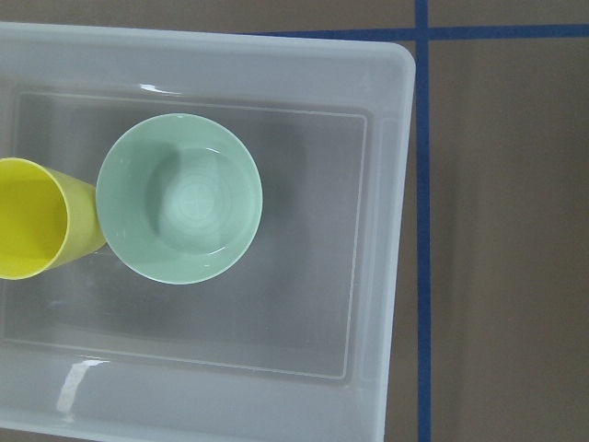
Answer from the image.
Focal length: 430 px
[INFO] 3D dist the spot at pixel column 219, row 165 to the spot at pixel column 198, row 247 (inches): 2.7
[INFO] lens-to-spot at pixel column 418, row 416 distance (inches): 13.1
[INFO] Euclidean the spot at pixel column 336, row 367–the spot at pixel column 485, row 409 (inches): 4.7
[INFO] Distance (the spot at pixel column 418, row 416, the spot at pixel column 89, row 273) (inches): 11.3
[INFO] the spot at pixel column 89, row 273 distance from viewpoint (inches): 13.8
